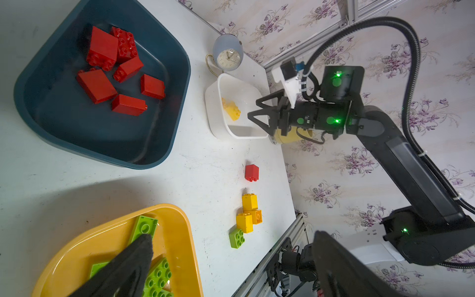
To touch the small red lego at pixel [152, 86], the robot must shift its gripper 15.0 centimeters to the left, 4.2 centimeters up and 27.0 centimeters forward.
Looking down the gripper's axis, the fingertips are behind the green brick at pixel [236, 235] by 21.5 centimeters.
